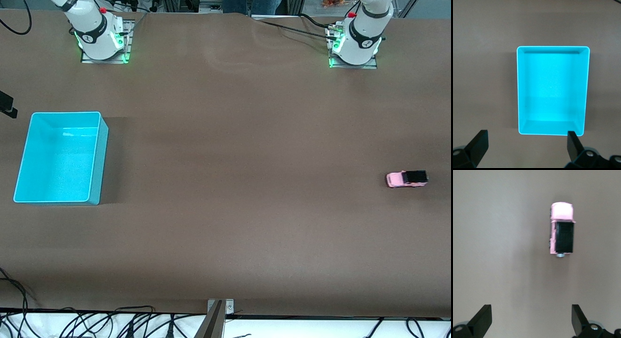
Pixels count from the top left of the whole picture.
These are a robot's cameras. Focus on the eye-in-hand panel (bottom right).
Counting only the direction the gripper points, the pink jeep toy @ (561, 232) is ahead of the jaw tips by 15.0 cm.
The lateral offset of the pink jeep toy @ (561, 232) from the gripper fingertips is 5.8 cm right.
